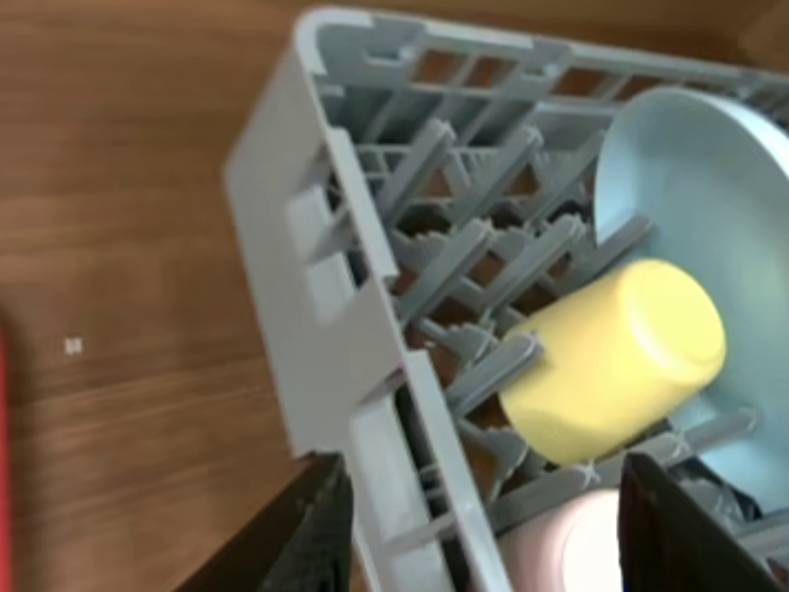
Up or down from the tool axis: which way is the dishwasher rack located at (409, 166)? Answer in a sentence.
For pointing at the dishwasher rack located at (409, 166), the required vertical shift in the gripper's own frame is down.
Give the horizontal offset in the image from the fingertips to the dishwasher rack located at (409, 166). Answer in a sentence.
The TCP must translate sideways to align with the dishwasher rack, by 0.036 m left.
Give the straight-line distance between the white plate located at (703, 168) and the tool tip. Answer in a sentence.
The separation between the fingertips and the white plate located at (703, 168) measures 0.229 m.
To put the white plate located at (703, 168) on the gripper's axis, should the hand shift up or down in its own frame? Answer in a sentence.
For pointing at the white plate located at (703, 168), the required vertical shift in the gripper's frame is down.
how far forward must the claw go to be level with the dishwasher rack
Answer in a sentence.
Along the tool axis, the dishwasher rack sits beyond the tool tip by 0.232 m.
